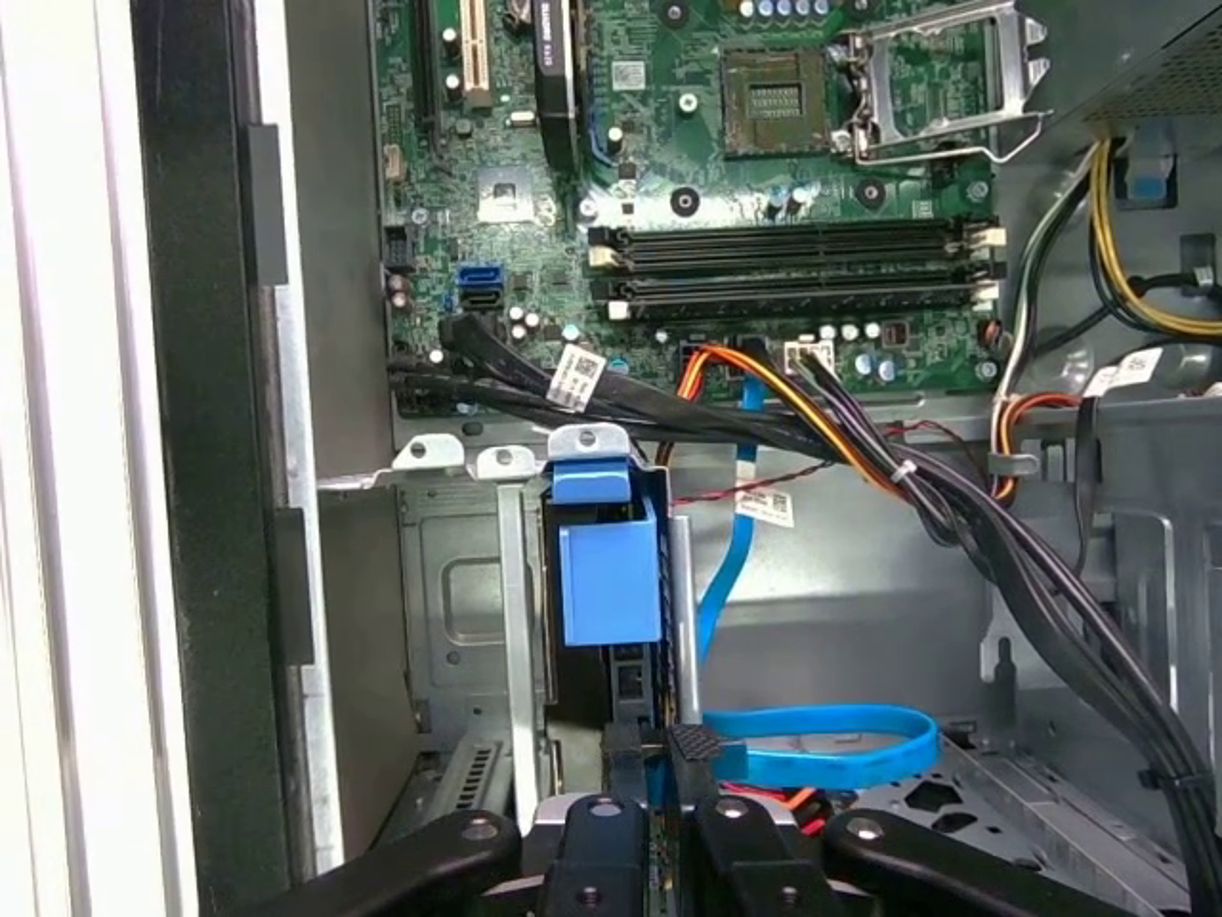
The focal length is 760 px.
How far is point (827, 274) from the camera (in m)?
0.300
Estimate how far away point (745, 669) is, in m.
0.326
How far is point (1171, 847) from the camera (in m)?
0.230
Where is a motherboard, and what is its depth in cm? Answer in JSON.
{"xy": [625, 180], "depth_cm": 30.2}
